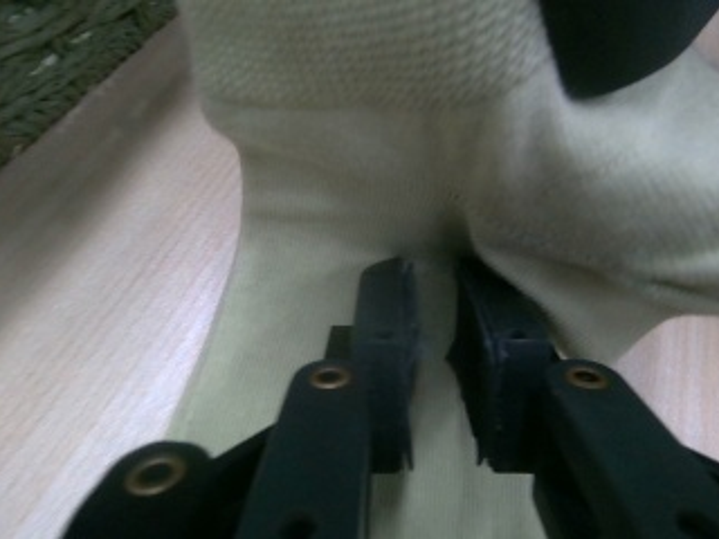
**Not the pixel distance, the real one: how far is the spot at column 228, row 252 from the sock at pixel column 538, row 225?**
Roughly 77 millimeters in a straight line.

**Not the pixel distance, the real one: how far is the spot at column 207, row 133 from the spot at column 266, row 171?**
Roughly 66 millimeters in a straight line.

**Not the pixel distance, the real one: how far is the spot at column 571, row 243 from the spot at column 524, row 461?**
Roughly 33 millimeters in a straight line.

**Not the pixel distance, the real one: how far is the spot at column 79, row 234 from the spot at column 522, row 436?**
Roughly 102 millimeters in a straight line.

